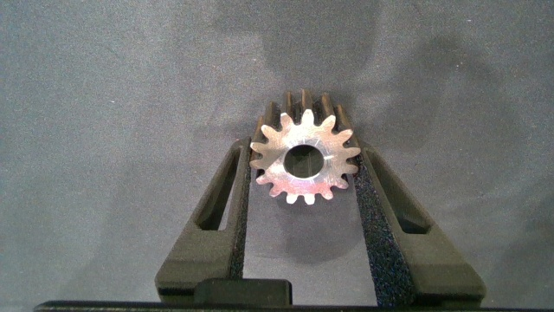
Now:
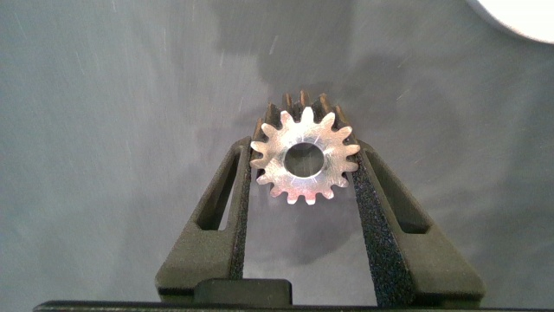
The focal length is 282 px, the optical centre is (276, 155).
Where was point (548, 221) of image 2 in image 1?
out of view
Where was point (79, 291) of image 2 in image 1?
[58, 264]
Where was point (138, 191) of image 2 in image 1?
[128, 158]
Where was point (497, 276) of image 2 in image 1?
[518, 284]
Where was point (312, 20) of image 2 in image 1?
out of view
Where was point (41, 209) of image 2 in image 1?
[14, 170]
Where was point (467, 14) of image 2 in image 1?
out of view
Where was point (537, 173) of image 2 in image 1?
out of view
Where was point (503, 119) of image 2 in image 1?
out of view
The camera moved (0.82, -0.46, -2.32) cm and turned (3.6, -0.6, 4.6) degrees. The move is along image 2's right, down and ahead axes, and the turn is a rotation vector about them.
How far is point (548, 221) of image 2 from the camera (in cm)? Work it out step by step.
Same point in image 1: out of view, so can't triangulate
Depth by eye ~ 16.9 cm
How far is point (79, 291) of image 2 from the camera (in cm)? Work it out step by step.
Same point in image 1: (58, 264)
Lens distortion: small
Without the rotation = (58, 264) rotated by (-3.6, 0.6, -4.6) degrees = (67, 302)
Shift in x = 67 - 79 = -12 px
Pixels from centre = 67 - 276 = -209 px
Depth = (focal length * move right - pixels from centre * move ahead) / shift = (282 * 0.82 - (-209) * (-2.32)) / (-12) = (231.24 - 484.88) / (-12) = -253.64 / (-12) = 21.1 cm
